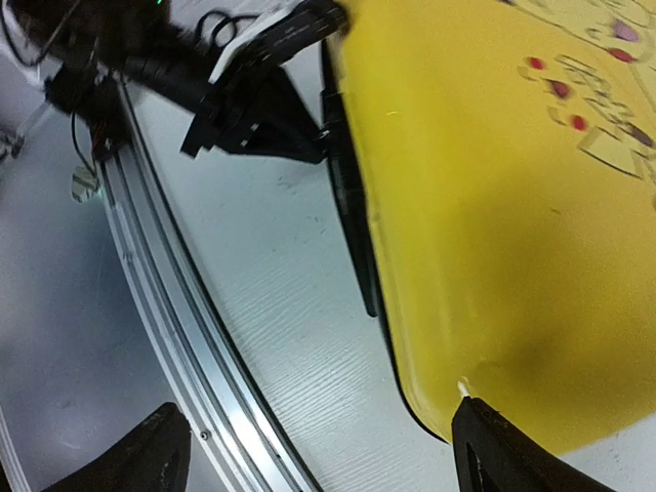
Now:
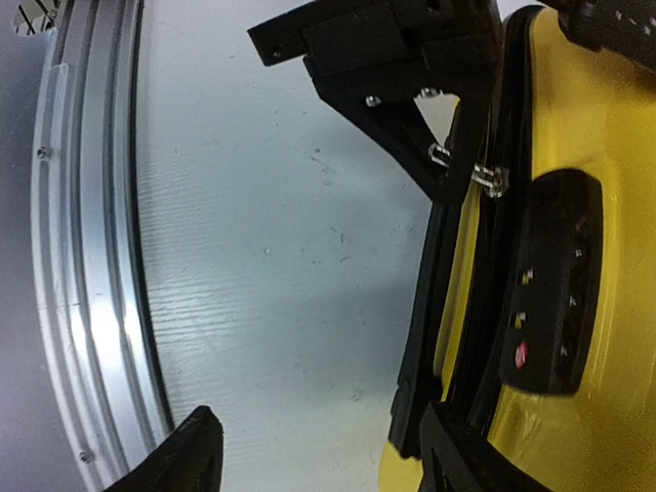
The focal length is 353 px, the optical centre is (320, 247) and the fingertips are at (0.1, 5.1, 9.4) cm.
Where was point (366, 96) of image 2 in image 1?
[240, 142]
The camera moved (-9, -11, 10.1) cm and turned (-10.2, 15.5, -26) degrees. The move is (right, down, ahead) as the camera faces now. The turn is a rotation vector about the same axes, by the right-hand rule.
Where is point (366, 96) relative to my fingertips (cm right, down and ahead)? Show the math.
Same point in image 1: (240, 142)
Lens distortion: small
Corrected for the turn = (240, 142) rotated by (10.2, -15.5, 26) degrees = (204, 4)
Parallax in x = 204 - 366 = -162 px
Pixels from centre = 204 - 320 = -116 px
Depth = (focal length * move right - pixels from centre * move ahead) / parallax = (353 * (-9) - (-116) * 10.1) / (-162) = (-3177 - (-1171.6)) / (-162) = -2005.4 / (-162) = 12.4 cm
Right of the camera ≈ 1.7 cm
Down from the camera ≈ -5.7 cm
From the fingertips = (right, down, depth) - fingertips = (1.7, -5.7, 12.4) - (0.1, 5.1, 9.4) = (1.6, -10.8, 3.0) cm
Between the fingers? no
